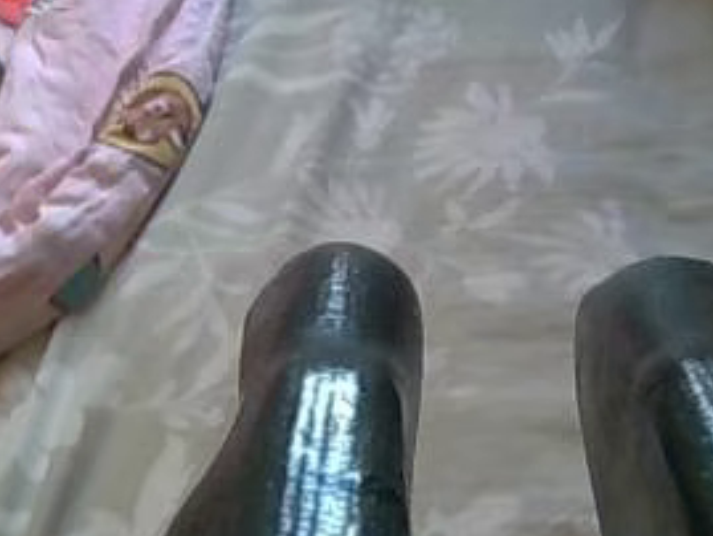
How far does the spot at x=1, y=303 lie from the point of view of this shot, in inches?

20.4 in or so.

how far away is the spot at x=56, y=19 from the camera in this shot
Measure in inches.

I'd say 27.5 in.

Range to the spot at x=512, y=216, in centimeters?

Its depth is about 54.7 cm.

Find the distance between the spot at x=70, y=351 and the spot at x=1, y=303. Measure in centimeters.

~3.9 cm

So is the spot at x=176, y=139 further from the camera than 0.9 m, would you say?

no

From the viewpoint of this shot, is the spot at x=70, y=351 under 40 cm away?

no

